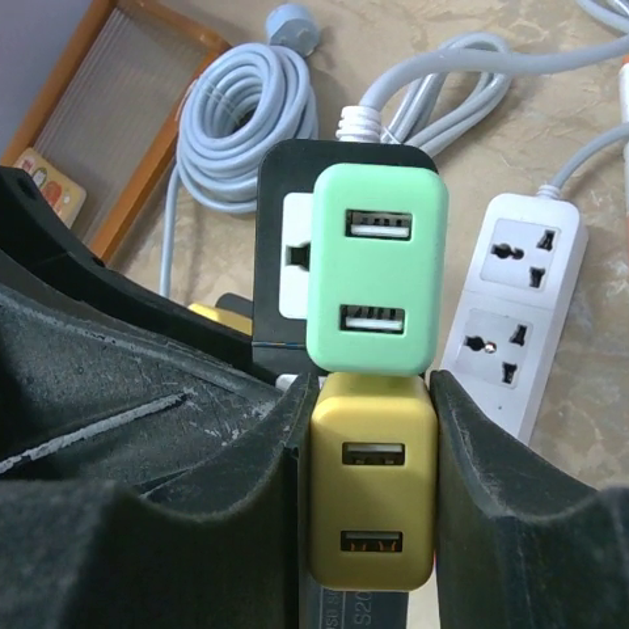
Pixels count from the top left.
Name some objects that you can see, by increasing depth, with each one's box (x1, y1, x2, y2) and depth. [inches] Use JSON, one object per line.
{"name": "green USB charger", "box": [305, 164, 448, 376], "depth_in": 4.3}
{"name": "black power strip", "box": [252, 139, 436, 377], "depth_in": 6.1}
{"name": "white power strip", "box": [440, 194, 587, 444], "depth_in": 11.2}
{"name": "coiled white power cord", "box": [380, 31, 511, 156], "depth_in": 13.2}
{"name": "coiled white power cord", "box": [160, 43, 318, 296], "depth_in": 15.8}

